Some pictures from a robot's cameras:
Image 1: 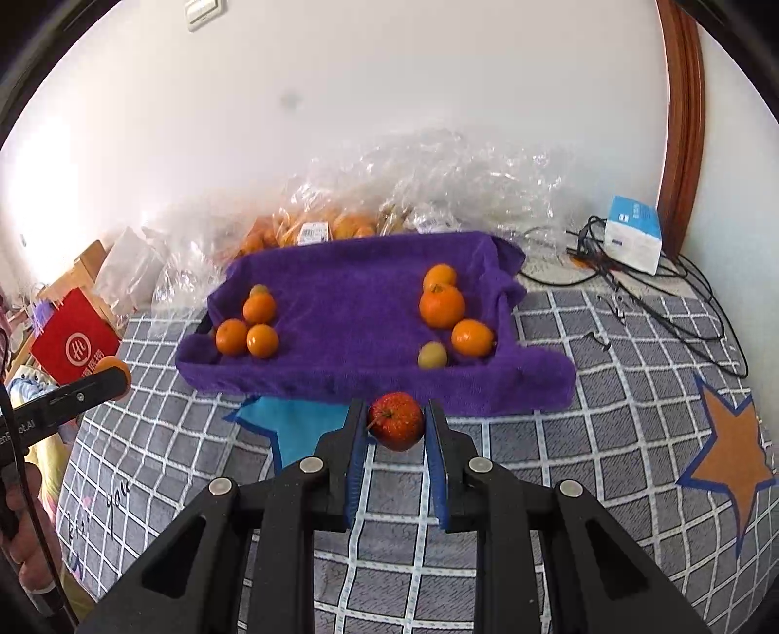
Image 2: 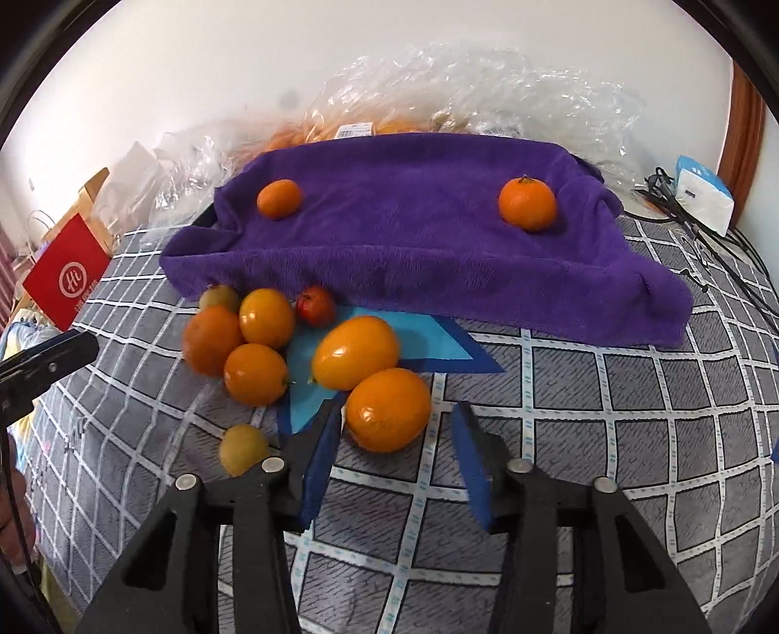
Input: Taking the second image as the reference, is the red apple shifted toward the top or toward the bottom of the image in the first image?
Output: toward the bottom
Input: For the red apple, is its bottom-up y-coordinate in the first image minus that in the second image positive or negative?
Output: negative
